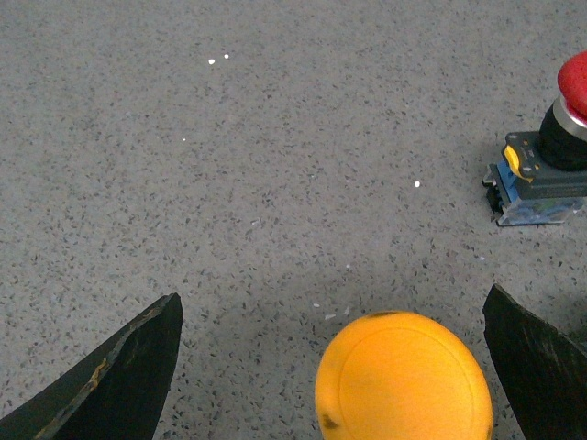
Input: Tell me the distance from the viewpoint to the point at (368, 157). Use a full sentence.
Output: From the viewpoint of this photo, the point at (368, 157) is 211 millimeters away.
Input: The point at (316, 230) is it farther from camera than the point at (271, 103)?
Output: no
Input: What is the depth value of the point at (401, 140)? Use a full sentence.
Output: The camera depth at the point at (401, 140) is 216 millimeters.
Input: At what distance from the camera does the point at (562, 236) appear? Use a full sentence.
Output: The point at (562, 236) sits 178 millimeters from the camera.
